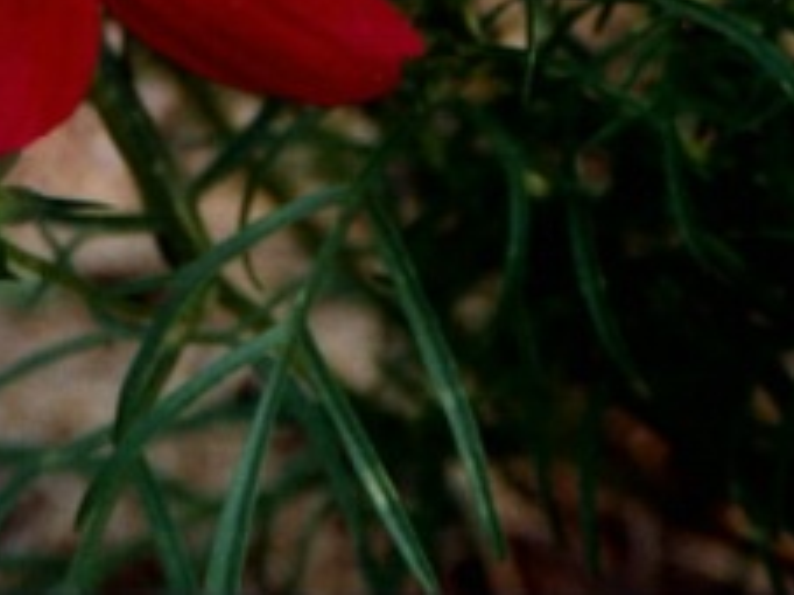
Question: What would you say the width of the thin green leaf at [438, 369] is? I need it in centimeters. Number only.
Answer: 0.2

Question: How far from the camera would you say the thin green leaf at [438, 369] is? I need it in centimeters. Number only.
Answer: 29.4

